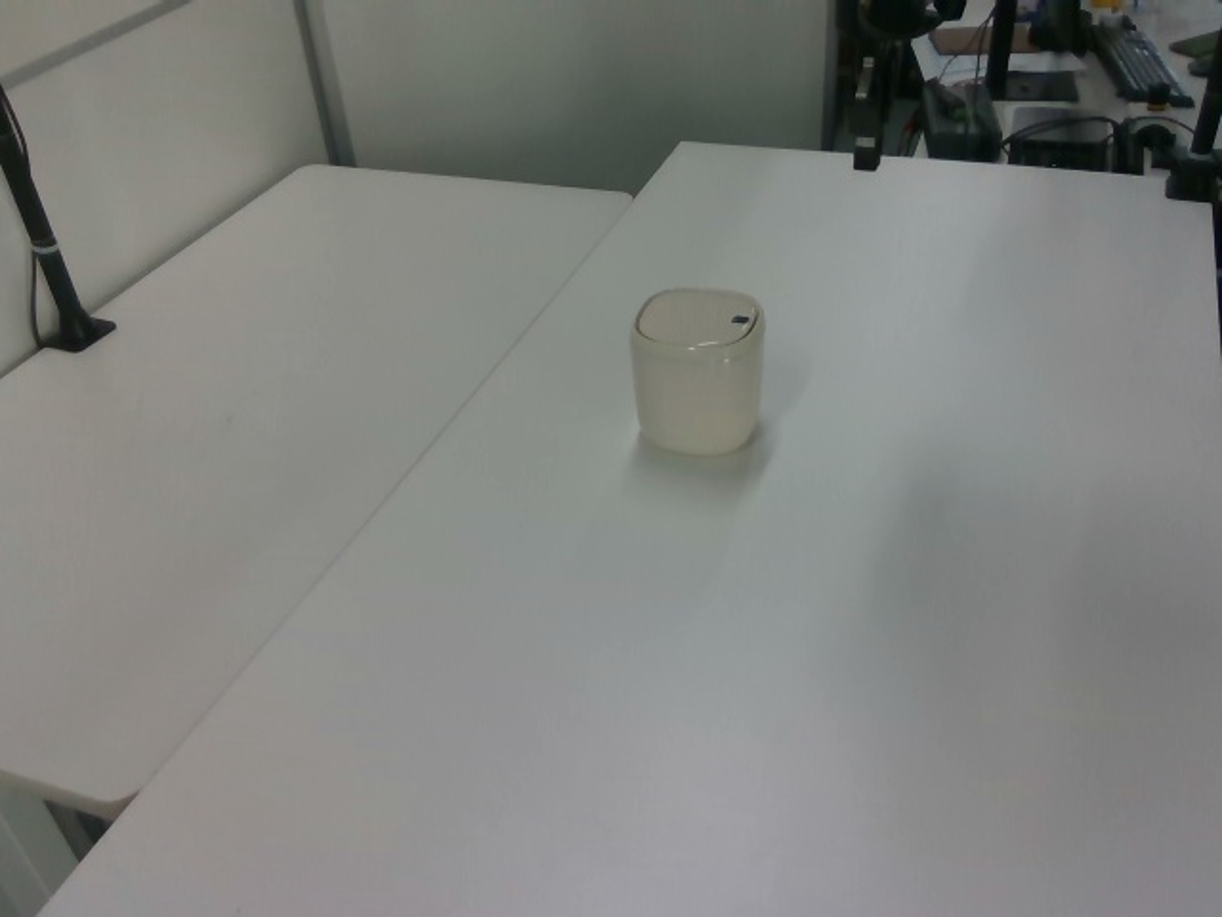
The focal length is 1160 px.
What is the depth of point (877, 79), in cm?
97.3
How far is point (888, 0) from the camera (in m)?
0.93
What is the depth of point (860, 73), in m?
0.97
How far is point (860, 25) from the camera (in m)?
0.95
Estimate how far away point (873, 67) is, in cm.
97.0
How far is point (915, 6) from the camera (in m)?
0.94
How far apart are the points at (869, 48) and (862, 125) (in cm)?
7.0
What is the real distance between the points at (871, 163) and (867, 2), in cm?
15.1
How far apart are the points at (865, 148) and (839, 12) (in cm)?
12.4
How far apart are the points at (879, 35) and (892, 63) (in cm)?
3.8
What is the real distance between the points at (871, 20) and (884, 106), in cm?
8.4
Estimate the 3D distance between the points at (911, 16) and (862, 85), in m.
0.06
